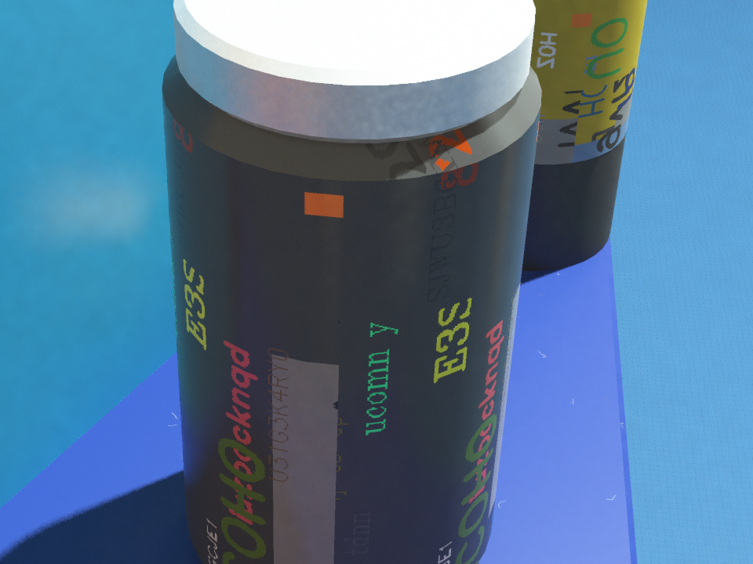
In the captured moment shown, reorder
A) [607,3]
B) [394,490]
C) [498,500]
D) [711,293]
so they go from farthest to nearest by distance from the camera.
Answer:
[711,293] → [607,3] → [498,500] → [394,490]

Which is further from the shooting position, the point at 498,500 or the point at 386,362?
the point at 498,500

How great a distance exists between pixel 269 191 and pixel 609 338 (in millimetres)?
194

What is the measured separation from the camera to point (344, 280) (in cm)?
27.5

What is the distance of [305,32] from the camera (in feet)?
0.872

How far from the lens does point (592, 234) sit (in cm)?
46.3

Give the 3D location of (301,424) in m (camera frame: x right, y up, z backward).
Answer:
(-0.016, -0.030, -0.298)

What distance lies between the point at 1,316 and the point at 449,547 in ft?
0.391

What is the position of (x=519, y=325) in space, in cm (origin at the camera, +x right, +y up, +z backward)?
(4.4, -1.3, -43.8)

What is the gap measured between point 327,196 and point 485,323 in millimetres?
52

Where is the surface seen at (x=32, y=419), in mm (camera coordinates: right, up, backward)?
(-88, -35, -367)

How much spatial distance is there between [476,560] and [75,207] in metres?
0.131

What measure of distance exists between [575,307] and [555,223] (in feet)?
0.090

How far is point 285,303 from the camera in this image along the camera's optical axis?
28.1 cm

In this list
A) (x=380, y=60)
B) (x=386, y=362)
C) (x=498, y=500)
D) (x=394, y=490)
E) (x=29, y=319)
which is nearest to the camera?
(x=380, y=60)

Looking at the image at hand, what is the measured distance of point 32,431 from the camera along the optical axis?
369mm

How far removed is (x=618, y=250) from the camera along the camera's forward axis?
1.879 meters

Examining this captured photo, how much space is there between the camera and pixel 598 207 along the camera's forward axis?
458mm

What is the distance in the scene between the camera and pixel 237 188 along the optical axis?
0.887ft

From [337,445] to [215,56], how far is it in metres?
0.087

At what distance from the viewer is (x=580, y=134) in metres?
0.435

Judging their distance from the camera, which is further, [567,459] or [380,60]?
[567,459]

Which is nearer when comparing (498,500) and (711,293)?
(498,500)
